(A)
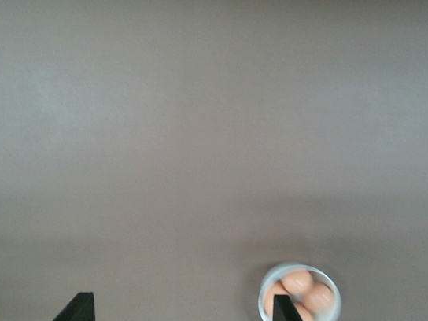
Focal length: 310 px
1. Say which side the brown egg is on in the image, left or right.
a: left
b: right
b
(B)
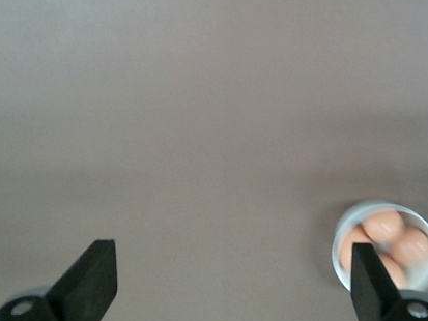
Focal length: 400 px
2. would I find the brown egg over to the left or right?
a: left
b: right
b
